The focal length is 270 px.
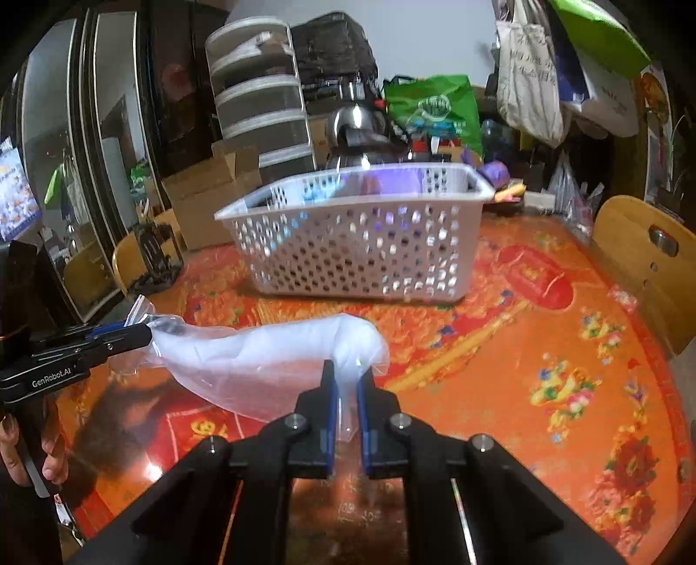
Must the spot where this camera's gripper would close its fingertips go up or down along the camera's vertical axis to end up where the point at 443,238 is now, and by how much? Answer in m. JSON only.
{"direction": "up", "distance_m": 0.089}

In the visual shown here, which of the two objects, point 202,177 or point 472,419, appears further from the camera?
point 202,177

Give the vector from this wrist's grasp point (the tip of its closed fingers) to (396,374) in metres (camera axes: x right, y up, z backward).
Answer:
(0.042, -0.028, -0.087)

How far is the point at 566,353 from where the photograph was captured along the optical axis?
18.6cm

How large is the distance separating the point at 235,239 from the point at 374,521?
1.008 feet

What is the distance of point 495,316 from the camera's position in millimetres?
248

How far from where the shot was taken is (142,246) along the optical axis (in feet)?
1.266

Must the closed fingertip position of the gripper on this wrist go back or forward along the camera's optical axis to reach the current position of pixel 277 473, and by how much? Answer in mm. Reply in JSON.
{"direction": "back", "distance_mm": 72}

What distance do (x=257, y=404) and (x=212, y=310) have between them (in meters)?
0.242

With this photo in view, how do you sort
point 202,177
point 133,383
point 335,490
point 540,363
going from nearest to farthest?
point 335,490
point 540,363
point 133,383
point 202,177

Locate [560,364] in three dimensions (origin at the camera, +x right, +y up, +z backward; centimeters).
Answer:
(19.6, -6.1, -17.8)

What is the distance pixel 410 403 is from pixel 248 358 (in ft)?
0.405

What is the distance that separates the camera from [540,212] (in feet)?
1.545

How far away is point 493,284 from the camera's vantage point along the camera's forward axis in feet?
0.956

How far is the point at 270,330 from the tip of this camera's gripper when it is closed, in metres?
0.054

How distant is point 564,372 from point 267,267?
33.6 centimetres

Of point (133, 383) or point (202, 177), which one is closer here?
point (133, 383)

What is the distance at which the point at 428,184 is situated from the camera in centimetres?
36.8

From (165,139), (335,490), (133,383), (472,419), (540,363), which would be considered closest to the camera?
(335,490)

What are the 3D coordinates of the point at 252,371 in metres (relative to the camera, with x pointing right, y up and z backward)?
(-0.056, -0.044, -0.150)

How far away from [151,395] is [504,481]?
320 millimetres

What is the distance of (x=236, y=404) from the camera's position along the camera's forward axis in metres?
0.163

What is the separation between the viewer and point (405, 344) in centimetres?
24.2

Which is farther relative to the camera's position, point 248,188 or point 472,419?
point 248,188

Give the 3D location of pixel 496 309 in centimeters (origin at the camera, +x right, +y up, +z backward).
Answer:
(16.3, -1.2, -25.6)

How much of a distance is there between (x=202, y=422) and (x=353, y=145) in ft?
1.502

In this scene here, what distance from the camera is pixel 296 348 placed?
0.140m
